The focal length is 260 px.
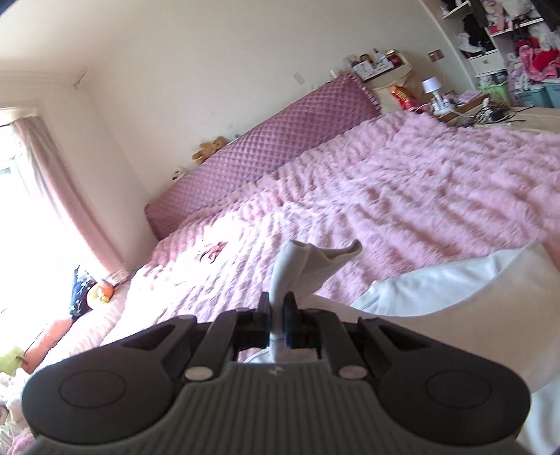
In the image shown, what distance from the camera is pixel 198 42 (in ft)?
5.862

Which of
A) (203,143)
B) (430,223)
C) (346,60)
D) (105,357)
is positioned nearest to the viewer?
(105,357)

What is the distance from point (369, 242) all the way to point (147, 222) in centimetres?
206.8

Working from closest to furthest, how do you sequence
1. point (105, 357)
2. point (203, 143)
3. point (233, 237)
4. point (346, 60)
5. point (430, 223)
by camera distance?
point (105, 357) < point (430, 223) < point (233, 237) < point (346, 60) < point (203, 143)

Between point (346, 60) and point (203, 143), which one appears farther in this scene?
point (203, 143)

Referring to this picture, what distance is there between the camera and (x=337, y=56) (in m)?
1.763

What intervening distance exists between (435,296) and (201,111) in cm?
226.5

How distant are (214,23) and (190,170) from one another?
4.592 ft

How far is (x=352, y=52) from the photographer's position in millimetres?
1730

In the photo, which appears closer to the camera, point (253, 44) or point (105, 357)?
point (105, 357)

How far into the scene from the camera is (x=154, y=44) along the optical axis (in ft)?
5.795

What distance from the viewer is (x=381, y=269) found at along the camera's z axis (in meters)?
0.443

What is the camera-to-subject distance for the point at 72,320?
4.304 ft

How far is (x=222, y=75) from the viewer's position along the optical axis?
1.916 meters

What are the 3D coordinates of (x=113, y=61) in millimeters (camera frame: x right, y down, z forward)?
(-1623, -1725, 1800)

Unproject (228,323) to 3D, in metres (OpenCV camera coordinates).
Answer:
(-0.017, 0.031, 0.086)

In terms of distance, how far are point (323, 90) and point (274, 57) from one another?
56.0 centimetres

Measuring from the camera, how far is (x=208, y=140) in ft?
6.998

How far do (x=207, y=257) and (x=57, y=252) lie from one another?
125.2cm

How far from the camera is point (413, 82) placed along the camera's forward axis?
1.494 meters

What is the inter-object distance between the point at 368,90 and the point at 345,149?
65.3cm

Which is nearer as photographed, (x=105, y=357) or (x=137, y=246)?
(x=105, y=357)

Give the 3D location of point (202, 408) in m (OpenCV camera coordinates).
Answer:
(-0.015, 0.036, 0.044)
